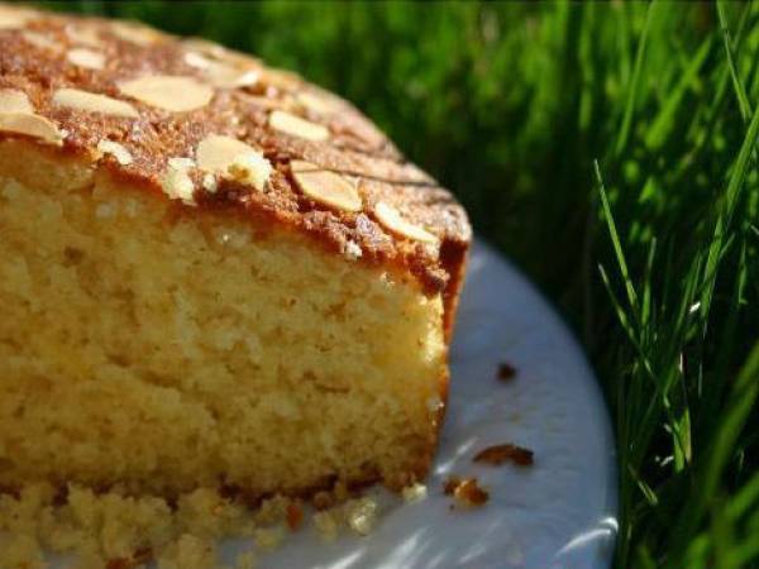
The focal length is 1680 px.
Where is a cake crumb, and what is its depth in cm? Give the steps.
Location: (505, 455)
Edge pixels: (475, 455), (533, 455)
Size in the image = 533 - 475 = 58 px
True size ≈ 1.1 cm
Distance from the camera = focal length × true size / size in the image = 1680 × 1.1 / 58 = 31.9 cm
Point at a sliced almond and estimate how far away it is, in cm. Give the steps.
Location: (168, 92)
Edge pixels: (119, 86), (213, 96)
Size in the image = √((213 - 119)² + (96 - 86)²) = 95 px
True size ≈ 1.9 cm
Distance from the camera = focal length × true size / size in the image = 1680 × 1.9 / 95 = 33.6 cm
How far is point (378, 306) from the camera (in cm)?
31.7
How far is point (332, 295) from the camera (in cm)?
31.6
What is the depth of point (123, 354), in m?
0.323
